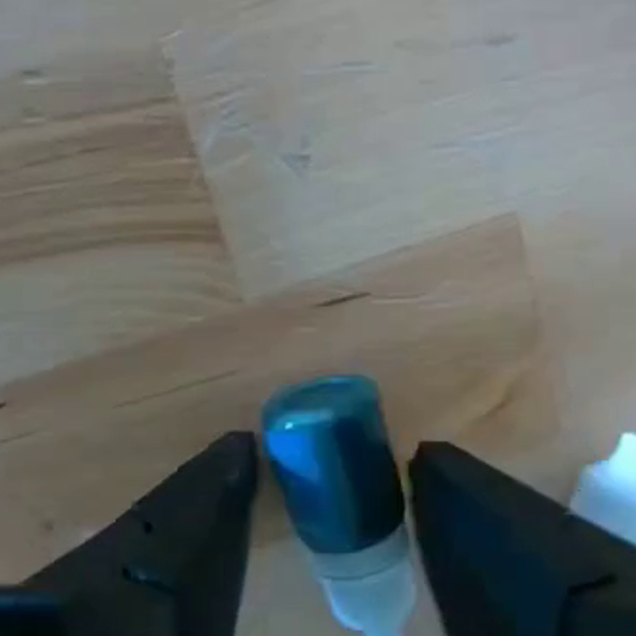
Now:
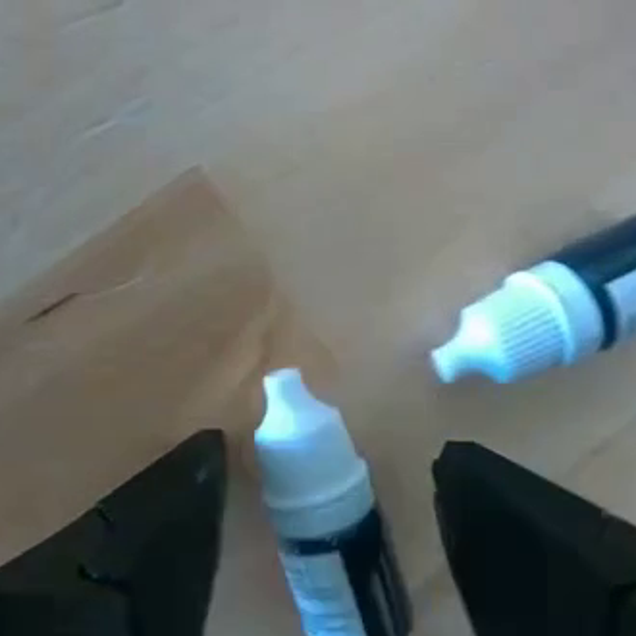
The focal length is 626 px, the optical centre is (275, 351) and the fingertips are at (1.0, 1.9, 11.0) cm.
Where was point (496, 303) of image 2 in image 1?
out of view
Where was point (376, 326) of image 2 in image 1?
[609, 407]
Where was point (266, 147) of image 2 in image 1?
[582, 215]
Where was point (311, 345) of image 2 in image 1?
[546, 405]
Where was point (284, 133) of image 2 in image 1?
[602, 208]
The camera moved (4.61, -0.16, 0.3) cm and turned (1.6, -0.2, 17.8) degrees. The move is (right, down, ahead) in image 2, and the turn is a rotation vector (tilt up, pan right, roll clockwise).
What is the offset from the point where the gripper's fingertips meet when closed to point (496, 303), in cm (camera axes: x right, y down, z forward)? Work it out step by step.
Match in image 1: out of view, so can't triangulate
Depth by eye ≈ 10.8 cm
Right of the camera = (x - centre x) * depth / focal length = (496 - 275) * 10.8 / 626 = 3.8 cm
Down from the camera = (y - centre y) * depth / focal length = (303 - 351) * 10.8 / 626 = -0.8 cm
Offset = (right, down, depth) - fingertips = (3.8, -0.8, 10.8) - (1.0, 1.9, 11.0) = (2.8, -2.7, -0.2) cm
Between the fingers? no
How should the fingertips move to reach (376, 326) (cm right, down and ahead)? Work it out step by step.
Match in image 1: (609, 407)
Lens distortion: small
Corrected for the turn = (609, 407) rotated by (-1.6, 0.2, -17.8) degrees = (616, 319)
Disparity in x = 616 - 376 = 240 px
Pixels from centre = 616 - 275 = 341 px
Depth = (focal length * move right - pixels from centre * move ahead) / disparity = (626 * 4.61 - 341 * 0.3) / 240 = (2885.86 - 102.3) / 240 = 2783.56 / 240 = 11.6 cm
Right of the camera = (x - centre x) * depth / focal length = (376 - 275) * 11.6 / 626 = 1.9 cm
Down from the camera = (y - centre y) * depth / focal length = (326 - 351) * 11.6 / 626 = -0.5 cm
Offset = (right, down, depth) - fingertips = (1.9, -0.5, 11.6) - (1.0, 1.9, 11.0) = (0.9, -2.4, 0.6) cm
Between the fingers? no
